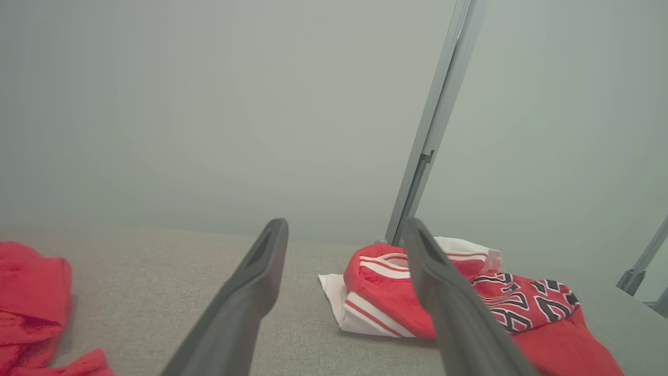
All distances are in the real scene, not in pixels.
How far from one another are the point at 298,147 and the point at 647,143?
39.37 inches

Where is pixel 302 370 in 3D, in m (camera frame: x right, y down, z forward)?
(-0.026, 0.148, 0.223)

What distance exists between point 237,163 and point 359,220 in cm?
32.0

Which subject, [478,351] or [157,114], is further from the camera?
[157,114]

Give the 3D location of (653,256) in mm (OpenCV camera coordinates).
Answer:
(1129, 239, 892)

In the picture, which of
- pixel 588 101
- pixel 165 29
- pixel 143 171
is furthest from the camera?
pixel 588 101

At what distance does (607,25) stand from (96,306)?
3.492ft

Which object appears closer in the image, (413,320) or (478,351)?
(478,351)

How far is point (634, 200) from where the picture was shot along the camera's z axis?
81.9cm

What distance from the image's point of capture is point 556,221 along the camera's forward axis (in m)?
0.815

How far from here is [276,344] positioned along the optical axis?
0.241 metres

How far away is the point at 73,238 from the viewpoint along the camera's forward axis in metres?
0.343

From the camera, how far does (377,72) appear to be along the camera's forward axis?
2.019 feet

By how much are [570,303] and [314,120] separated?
531 mm

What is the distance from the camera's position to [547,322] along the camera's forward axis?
0.281 meters

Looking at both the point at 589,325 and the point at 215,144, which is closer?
the point at 589,325

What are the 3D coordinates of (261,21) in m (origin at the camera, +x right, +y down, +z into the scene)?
(-0.132, -0.305, 0.548)

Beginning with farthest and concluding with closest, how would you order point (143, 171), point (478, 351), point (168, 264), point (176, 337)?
point (143, 171) → point (168, 264) → point (176, 337) → point (478, 351)

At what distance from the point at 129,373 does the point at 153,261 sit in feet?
0.479

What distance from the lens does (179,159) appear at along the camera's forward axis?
60.6 cm

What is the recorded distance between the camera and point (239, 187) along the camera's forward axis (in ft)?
2.125

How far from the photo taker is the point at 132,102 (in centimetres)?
55.6

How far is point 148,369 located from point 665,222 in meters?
1.422
